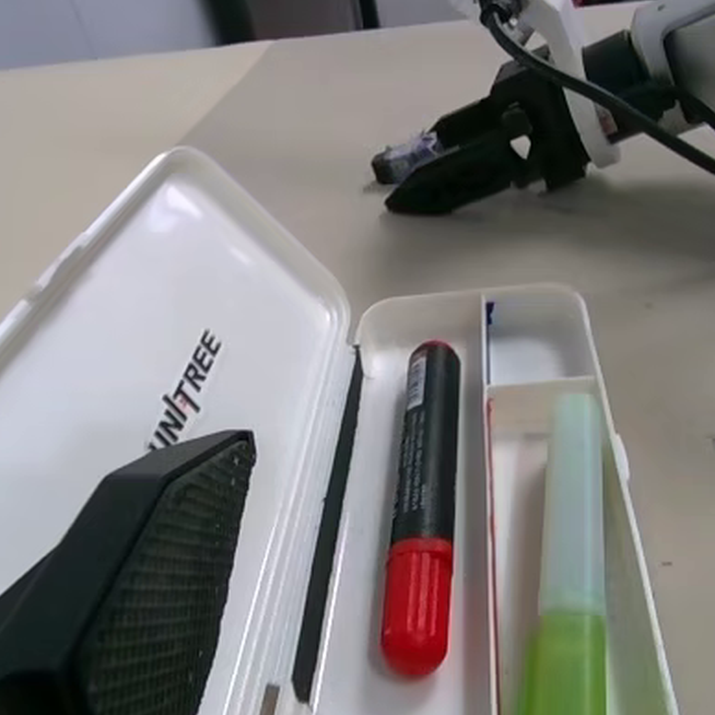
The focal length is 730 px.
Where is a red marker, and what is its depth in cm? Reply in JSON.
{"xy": [417, 610], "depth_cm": 18.7}
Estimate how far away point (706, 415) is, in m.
0.243
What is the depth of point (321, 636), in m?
0.197
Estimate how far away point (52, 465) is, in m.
0.153
